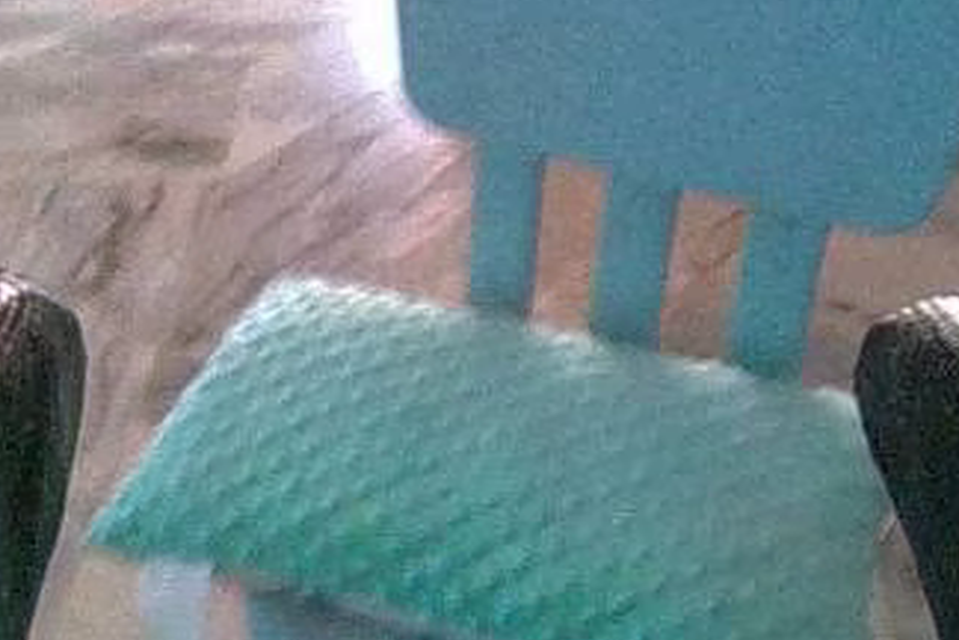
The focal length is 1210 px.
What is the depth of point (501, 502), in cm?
64.6
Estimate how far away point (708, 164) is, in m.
0.709
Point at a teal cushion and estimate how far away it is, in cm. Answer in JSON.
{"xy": [643, 525], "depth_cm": 63.0}
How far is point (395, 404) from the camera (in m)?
0.711
